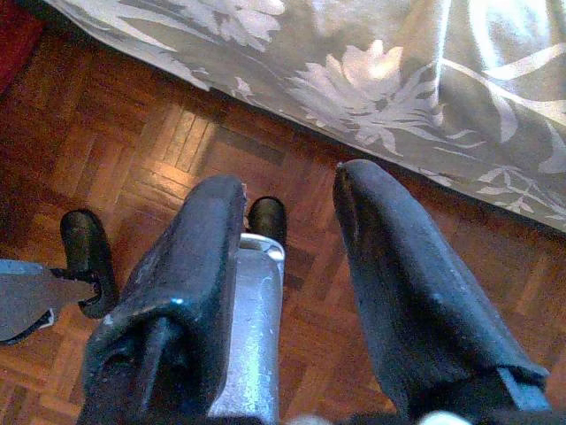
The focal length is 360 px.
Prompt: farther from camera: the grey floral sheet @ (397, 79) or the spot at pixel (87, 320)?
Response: The spot at pixel (87, 320), I'd say.

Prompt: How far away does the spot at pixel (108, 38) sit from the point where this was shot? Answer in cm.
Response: Its depth is about 41.1 centimetres.

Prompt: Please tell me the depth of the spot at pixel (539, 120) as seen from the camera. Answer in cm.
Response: Somewhere near 27.6 centimetres.

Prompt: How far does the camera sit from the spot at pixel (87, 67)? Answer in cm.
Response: Approximately 63.1 centimetres.

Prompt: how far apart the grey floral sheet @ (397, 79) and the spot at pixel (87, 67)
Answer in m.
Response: Roughly 0.585 metres.

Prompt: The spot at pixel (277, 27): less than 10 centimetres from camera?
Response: no

